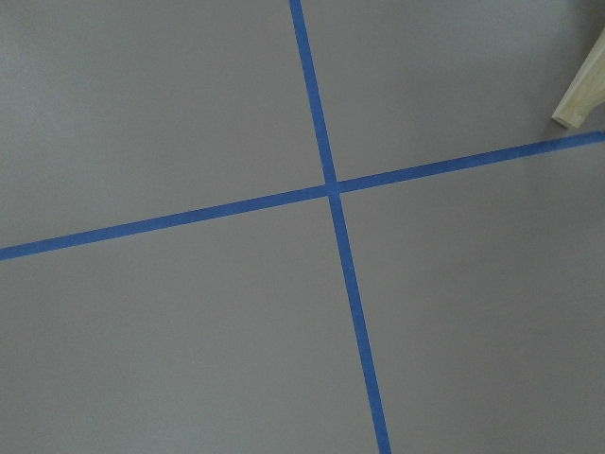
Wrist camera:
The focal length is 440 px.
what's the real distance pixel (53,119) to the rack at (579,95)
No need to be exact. approx. 444mm
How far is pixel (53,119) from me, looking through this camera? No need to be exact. approx. 382mm
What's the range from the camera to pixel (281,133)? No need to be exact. approx. 380mm
